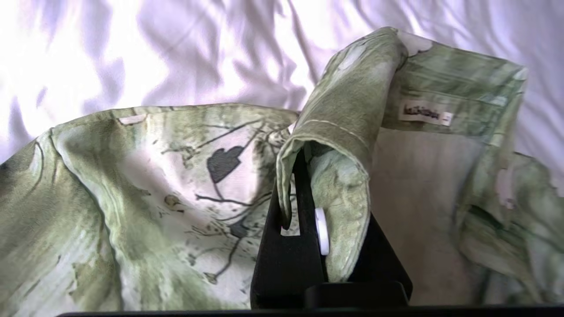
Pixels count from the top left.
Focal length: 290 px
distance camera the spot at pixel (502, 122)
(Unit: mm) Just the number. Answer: 221
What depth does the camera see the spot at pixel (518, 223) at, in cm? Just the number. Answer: 23.3
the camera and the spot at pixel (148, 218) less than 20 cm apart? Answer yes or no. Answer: yes
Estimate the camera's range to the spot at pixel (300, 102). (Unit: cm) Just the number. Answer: 21.0
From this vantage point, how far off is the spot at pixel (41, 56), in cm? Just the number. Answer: 16.2
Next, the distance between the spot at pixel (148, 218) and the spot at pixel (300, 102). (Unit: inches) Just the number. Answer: 5.0
